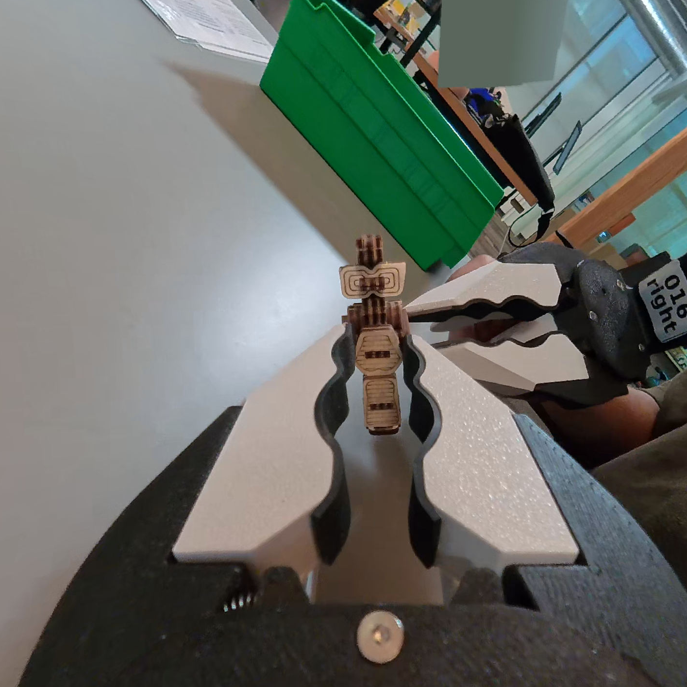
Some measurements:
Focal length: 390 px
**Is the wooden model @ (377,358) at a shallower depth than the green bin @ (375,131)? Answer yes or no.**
yes

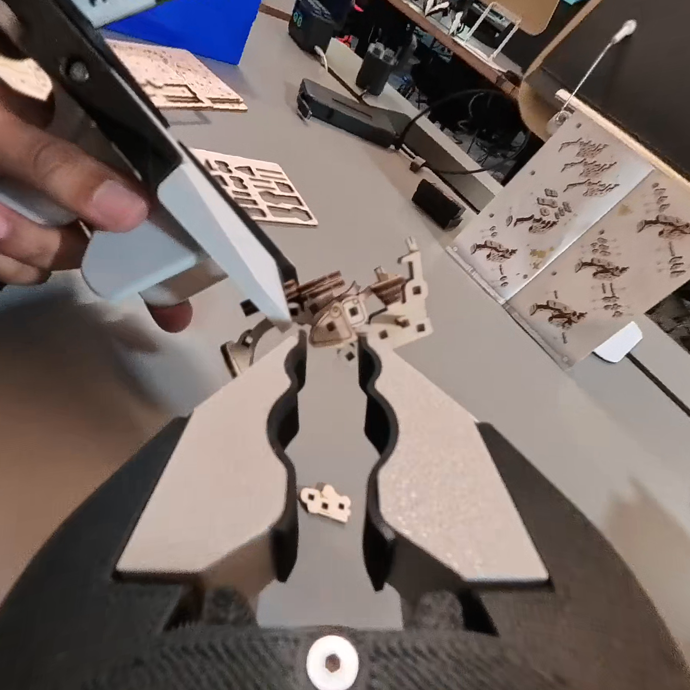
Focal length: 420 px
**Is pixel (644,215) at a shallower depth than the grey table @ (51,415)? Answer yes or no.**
no

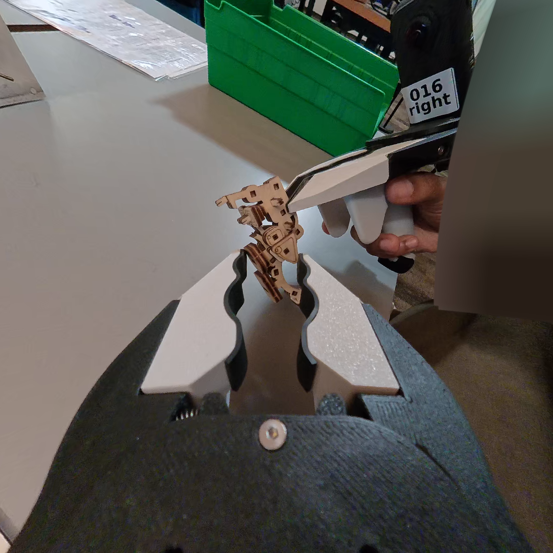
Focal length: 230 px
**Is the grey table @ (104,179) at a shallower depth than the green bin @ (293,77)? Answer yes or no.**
yes

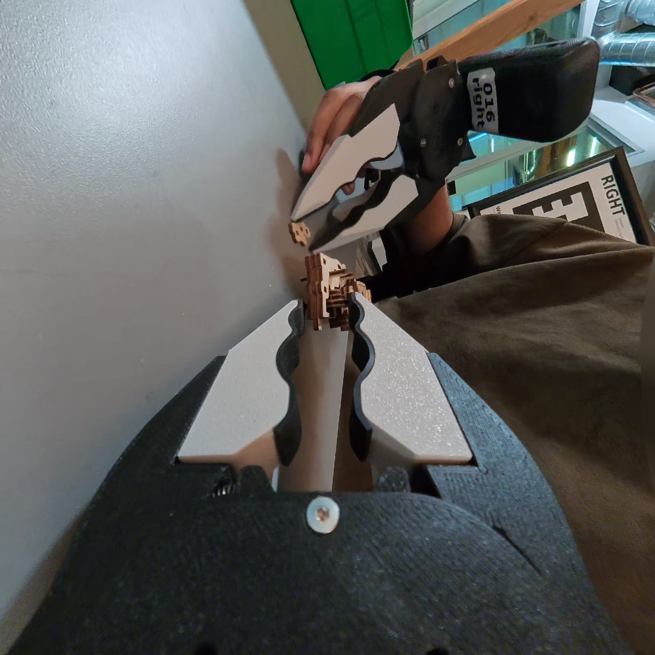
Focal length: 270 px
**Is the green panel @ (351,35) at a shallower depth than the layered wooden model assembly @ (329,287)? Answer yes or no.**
no

